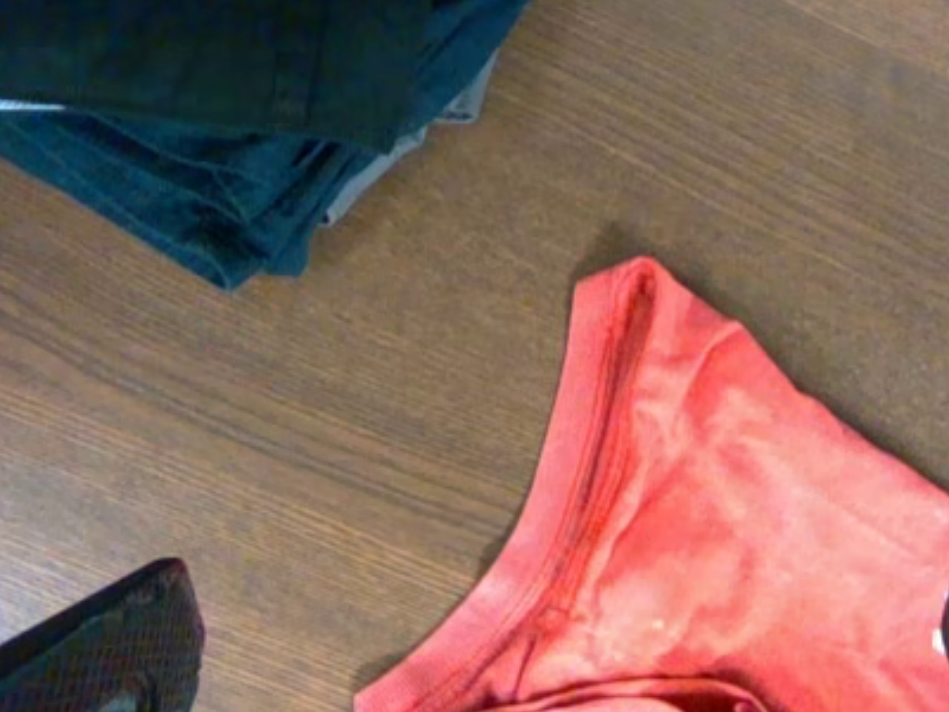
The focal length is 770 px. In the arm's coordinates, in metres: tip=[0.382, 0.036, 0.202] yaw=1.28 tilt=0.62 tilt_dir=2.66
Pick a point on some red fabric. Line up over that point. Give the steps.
Red fabric: pixel (701, 611)
Spot straight below the gripper: (500, 492)
Gap right in the image ≈ 0.078 m
Gap up in the image ≈ -0.044 m
Image right, in the arm's axes = (cos(yaw), sin(yaw)) = (cos(1.28), sin(1.28)) = (0.287, 0.958)
Image up, in the arm's axes = (-sin(yaw), cos(yaw)) = (-0.958, 0.287)
Move = gap right · image right + gap up · image up = 0.078 · (0.287, 0.958) + (-0.044) · (-0.958, 0.287) = (0.065, 0.062) m
New position = tip + move = (0.382, 0.036) + (0.065, 0.062) = (0.447, 0.098) m
Length of the move = √(0.065² + 0.062²) = 0.090 m
Lined up before moving (within 0.02 m)? 0.090 ≥ 0.02, so no
